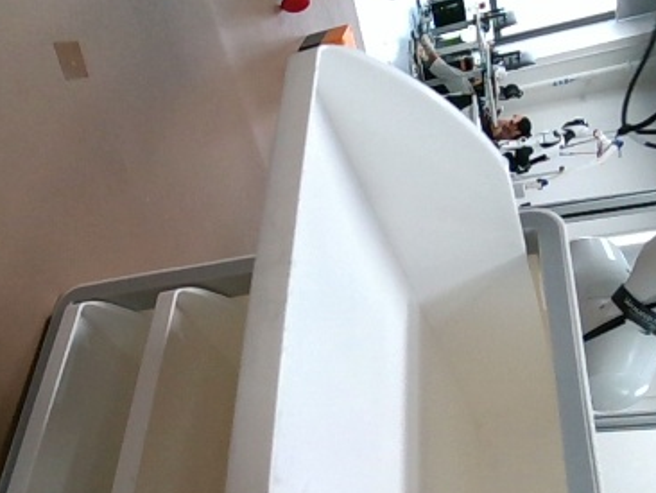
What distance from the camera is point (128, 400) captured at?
36.4 cm

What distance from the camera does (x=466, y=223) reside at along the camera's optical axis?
32.7cm

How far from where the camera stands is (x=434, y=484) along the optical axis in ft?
1.05

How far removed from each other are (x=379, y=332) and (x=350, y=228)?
0.05m

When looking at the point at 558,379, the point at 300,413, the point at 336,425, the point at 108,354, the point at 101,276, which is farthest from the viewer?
the point at 101,276

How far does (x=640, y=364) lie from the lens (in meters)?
0.87

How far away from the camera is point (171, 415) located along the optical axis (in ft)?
1.11

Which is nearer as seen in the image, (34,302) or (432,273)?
(432,273)

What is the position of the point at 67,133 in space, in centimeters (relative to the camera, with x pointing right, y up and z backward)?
(-17.1, 7.4, -45.5)

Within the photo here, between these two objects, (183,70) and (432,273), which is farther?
(183,70)

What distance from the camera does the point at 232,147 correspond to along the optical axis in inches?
28.78

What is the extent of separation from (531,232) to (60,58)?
1.065 feet

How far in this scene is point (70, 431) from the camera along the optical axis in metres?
0.36

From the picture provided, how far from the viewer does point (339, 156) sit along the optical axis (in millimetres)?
293

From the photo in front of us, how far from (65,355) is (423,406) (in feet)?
0.65

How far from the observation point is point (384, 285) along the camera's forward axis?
325 mm

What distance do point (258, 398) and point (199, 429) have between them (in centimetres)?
18.6

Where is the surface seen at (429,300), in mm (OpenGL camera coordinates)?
(51, -28, -354)

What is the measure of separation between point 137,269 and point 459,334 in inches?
10.20

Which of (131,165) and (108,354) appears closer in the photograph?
(108,354)

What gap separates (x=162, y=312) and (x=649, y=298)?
25.48 inches

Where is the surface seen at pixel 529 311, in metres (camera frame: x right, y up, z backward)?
(0.095, -0.031, -0.332)

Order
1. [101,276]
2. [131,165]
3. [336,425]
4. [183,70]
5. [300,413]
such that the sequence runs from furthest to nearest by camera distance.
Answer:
[183,70]
[131,165]
[101,276]
[336,425]
[300,413]
